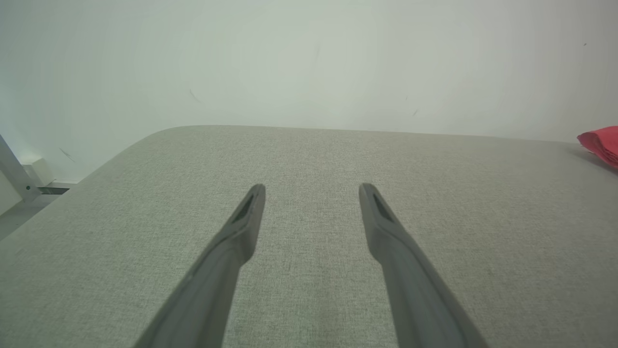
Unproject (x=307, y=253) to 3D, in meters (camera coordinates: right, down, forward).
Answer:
(-0.002, 0.063, 0.213)

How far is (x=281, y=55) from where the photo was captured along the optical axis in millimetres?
566

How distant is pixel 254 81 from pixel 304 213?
47.5 cm

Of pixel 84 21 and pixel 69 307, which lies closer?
pixel 69 307

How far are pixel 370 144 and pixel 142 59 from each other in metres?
0.597

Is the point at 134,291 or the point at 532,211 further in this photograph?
the point at 532,211

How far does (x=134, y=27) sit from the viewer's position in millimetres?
526

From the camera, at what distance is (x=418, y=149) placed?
39.4 cm

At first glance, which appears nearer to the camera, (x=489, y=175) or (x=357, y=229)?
(x=357, y=229)

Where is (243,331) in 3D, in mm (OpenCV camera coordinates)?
(-49, 106, 167)

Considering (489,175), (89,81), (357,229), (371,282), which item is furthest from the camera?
(89,81)

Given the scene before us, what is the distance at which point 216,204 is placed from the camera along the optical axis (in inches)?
10.31

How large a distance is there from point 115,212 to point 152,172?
0.081 m

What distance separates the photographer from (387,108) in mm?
633

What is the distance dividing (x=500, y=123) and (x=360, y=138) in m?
0.502

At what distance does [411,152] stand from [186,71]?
568 millimetres

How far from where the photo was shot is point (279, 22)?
0.530 meters

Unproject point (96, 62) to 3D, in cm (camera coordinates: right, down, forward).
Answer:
(-54.4, -31.3, 56.1)

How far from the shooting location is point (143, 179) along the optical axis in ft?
1.004

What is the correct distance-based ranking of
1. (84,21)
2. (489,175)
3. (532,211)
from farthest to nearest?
(84,21), (489,175), (532,211)

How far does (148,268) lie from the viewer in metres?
0.200

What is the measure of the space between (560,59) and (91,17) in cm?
115.5

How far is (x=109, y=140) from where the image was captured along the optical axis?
67.6 centimetres
